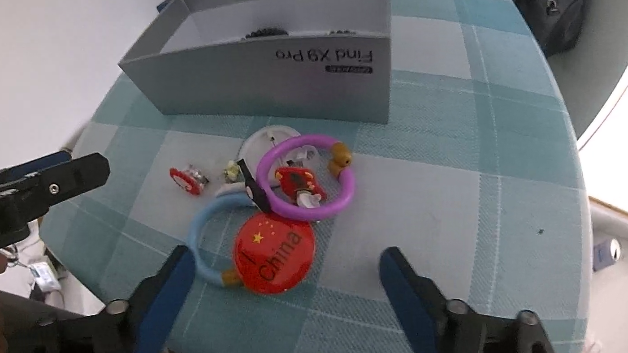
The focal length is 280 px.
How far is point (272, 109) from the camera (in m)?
0.173
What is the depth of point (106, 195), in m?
0.192
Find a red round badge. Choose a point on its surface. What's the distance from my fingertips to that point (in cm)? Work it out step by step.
Where the fingertips would meet: pixel (291, 250), depth ≈ 12.9 cm
Red round badge: pixel (275, 252), depth ≈ 12.2 cm
Forward = object depth - fingertip depth = 12.2 - 12.9 = -0.7 cm
Right of the fingertips ≈ -0.7 cm
Down from the fingertips ≈ -0.1 cm
Total distance = sqrt(forward^2 + right^2 + down^2) = sqrt((-0.7)^2 + (-0.7)^2 + (-0.1)^2) = 1.0 cm
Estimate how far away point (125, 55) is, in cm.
16.7
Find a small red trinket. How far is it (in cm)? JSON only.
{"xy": [188, 177], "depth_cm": 15.5}
